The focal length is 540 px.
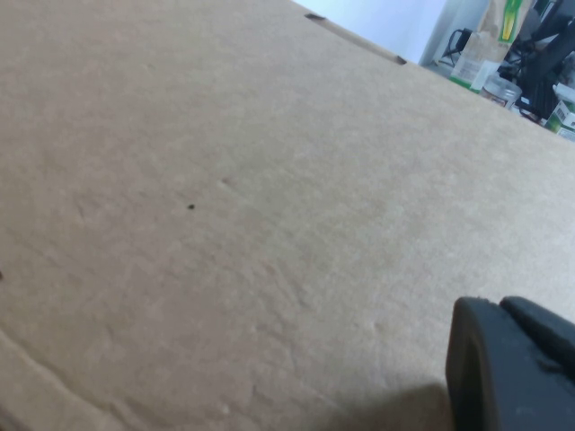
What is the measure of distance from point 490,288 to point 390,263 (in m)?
0.029

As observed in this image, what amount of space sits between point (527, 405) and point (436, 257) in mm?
84

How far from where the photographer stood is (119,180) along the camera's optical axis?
15.1cm

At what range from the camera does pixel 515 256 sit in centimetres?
16.8

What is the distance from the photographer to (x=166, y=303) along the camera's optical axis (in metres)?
0.121

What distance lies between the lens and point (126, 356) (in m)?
0.109

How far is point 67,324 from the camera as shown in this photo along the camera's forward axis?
112mm

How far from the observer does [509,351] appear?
0.091m

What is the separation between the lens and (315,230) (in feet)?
0.512

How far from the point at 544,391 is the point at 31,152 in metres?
0.138

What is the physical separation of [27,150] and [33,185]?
17 millimetres

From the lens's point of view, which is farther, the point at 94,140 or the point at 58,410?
the point at 94,140

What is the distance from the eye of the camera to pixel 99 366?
106 mm

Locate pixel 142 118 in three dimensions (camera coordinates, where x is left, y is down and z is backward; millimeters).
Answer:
(48, -34, -180)

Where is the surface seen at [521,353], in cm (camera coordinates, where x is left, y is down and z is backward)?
(-3.8, 2.2, -9.1)
